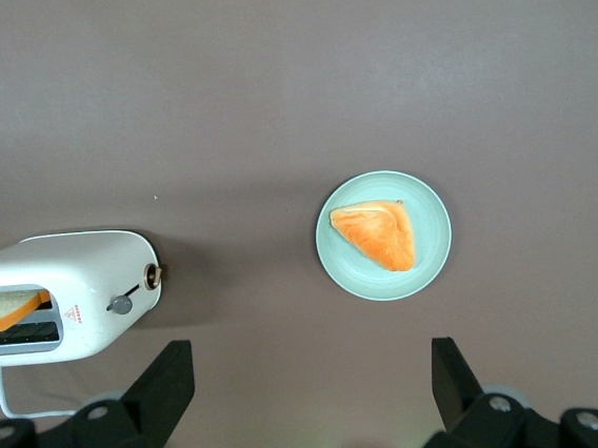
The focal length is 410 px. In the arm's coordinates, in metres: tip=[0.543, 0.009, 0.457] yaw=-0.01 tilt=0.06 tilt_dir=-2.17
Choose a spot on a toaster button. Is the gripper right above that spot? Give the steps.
Toaster button: at (122, 305)
Spot straight below the gripper: (346, 177)
Error right in the image ≈ -0.276 m
Error up in the image ≈ -0.136 m
Image right, in the arm's axes = (cos(yaw), sin(yaw)) = (cos(-0.01), sin(-0.01)) = (1.000, -0.010)
Image up, in the arm's axes = (-sin(yaw), cos(yaw)) = (0.010, 1.000)
Move = error right * image right + error up * image up = -0.276 * (1.000, -0.010) + (-0.136) * (0.010, 1.000) = (-0.277, -0.133) m
Goal = tip + move = (0.543, 0.009) + (-0.277, -0.133) = (0.266, -0.124) m
Length of the move = sqrt((-0.277)^2 + (-0.133)^2) = 0.307 m
Lined up (within 0.02 m)? 0.307 >= 0.02, so no
